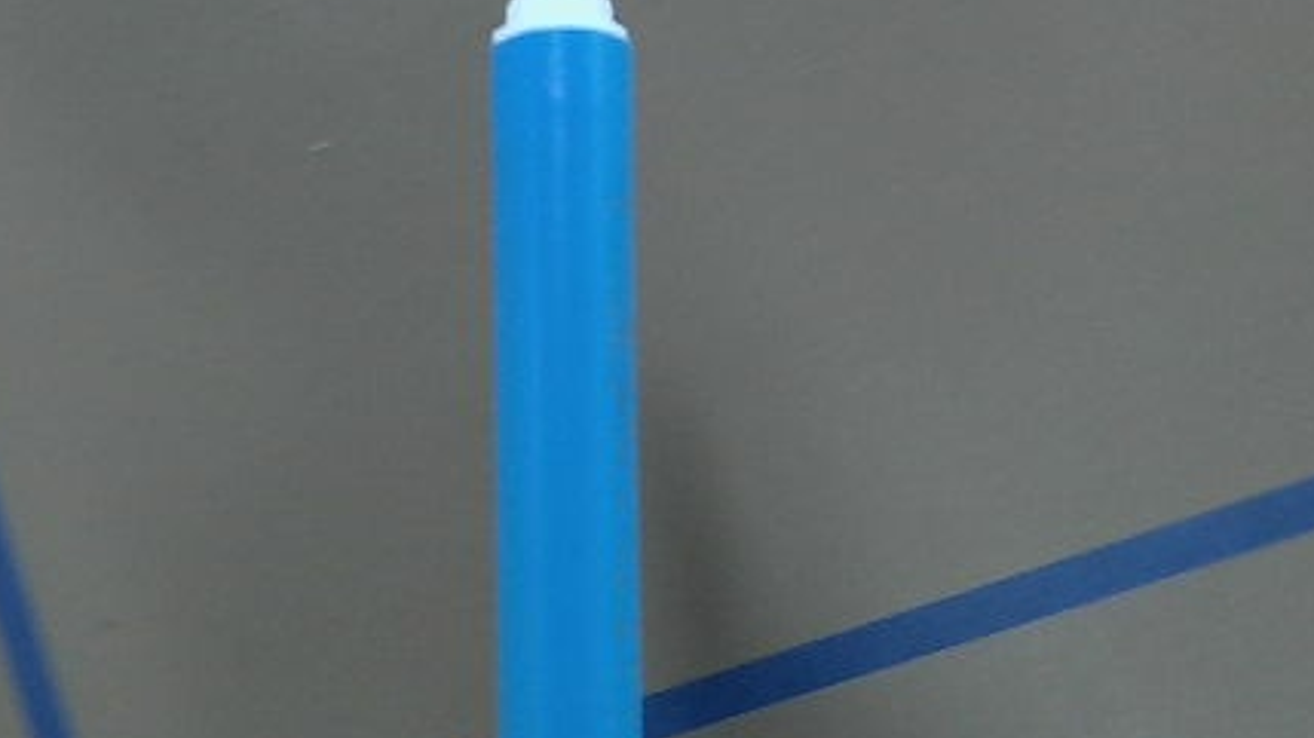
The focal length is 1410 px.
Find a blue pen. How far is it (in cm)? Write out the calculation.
Pixel: (562, 56)
Edge pixels: (499, 495), (637, 493)
Apparent size = sqrt((637 - 499)^2 + (495 - 493)^2) = 138 px
Physical size ≈ 1.4 cm
Depth = focal length * physical size / apparent size = 1410 * 1.4 / 138 = 14.3 cm
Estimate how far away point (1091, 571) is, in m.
0.284
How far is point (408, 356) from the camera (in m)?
0.301
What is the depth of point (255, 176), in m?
0.306
